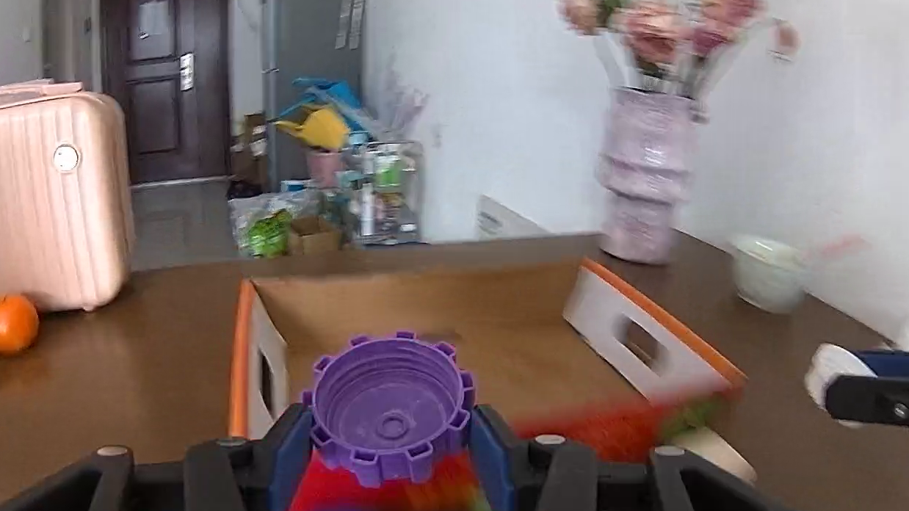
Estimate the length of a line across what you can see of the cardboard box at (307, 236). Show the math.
Real size ≈ 24.5 cm
Endpoints: (288, 236), (340, 236)
Apparent size = 340 - 288 = 52 px
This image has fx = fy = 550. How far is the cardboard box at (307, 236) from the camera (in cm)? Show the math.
Distance = focal length * real size / apparent size = 550 * 24.5 / 52 = 259.1 cm
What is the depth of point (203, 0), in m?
4.038
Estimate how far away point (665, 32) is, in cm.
46.8
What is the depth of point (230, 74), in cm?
435.0
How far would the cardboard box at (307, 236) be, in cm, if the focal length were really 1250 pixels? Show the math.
Distance = focal length * real size / apparent size = 1250 * 24.5 / 52 = 588.9 cm
